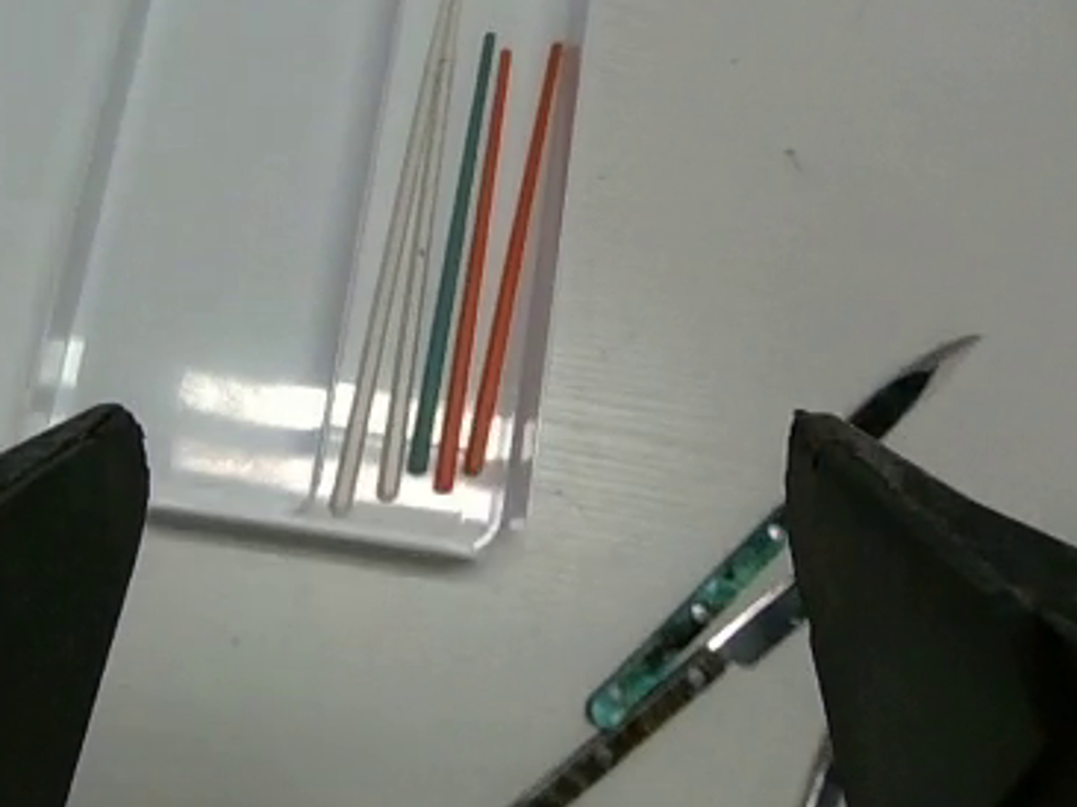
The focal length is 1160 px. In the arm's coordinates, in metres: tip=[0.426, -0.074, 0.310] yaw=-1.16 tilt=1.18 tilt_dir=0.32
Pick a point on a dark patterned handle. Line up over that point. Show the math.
Dark patterned handle: at (695, 675)
Where the gripper would land: (320, 571)
Gap right in the picture ≈ 0.143 m
Gap up in the picture ≈ -0.037 m
Picture right, in the arm's axes = (cos(yaw), sin(yaw)) = (cos(-1.16), sin(-1.16)) = (0.399, -0.917)
Picture up, in the arm's axes = (-sin(yaw), cos(yaw)) = (0.917, 0.399)
Move = gap right · picture right + gap up · picture up = 0.143 · (0.399, -0.917) + (-0.037) · (0.917, 0.399) = (0.023, -0.146) m
Goal = tip + move = (0.426, -0.074) + (0.023, -0.146) = (0.449, -0.220) m
Length of the move = √(0.023² + (-0.146)²) = 0.148 m
Lined up to begin with (within 0.02 m)? 0.148 ≥ 0.02, so no
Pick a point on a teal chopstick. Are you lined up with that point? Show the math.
Teal chopstick: at (475, 125)
Where the gripper would land: (320, 571)
Gap right in the picture ≈ 0.053 m
Gap up in the picture ≈ 0.182 m
Picture right, in the arm's axes = (cos(yaw), sin(yaw)) = (cos(-1.16), sin(-1.16)) = (0.399, -0.917)
Picture up, in the arm's axes = (-sin(yaw), cos(yaw)) = (0.917, 0.399)
Move = gap right · picture right + gap up · picture up = 0.053 · (0.399, -0.917) + 0.182 · (0.917, 0.399) = (0.188, 0.024) m
Goal = tip + move = (0.426, -0.074) + (0.188, 0.024) = (0.614, -0.050) m
Length of the move = √(0.188² + 0.024²) = 0.190 m
Lined up (within 0.02 m)? 0.190 ≥ 0.02, so no
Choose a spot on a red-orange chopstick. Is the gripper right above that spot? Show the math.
Red-orange chopstick: at (545, 101)
Where the gripper would land: (320, 571)
Gap right in the picture ≈ 0.084 m
Gap up in the picture ≈ 0.195 m
Picture right, in the arm's axes = (cos(yaw), sin(yaw)) = (cos(-1.16), sin(-1.16)) = (0.399, -0.917)
Picture up, in the arm's axes = (-sin(yaw), cos(yaw)) = (0.917, 0.399)
Move = gap right · picture right + gap up · picture up = 0.084 · (0.399, -0.917) + 0.195 · (0.917, 0.399) = (0.212, 0.001) m
Goal = tip + move = (0.426, -0.074) + (0.212, 0.001) = (0.638, -0.073) m
Length of the move = √(0.212² + 0.001²) = 0.212 m
Lined up (within 0.02 m)? 0.212 ≥ 0.02, so no
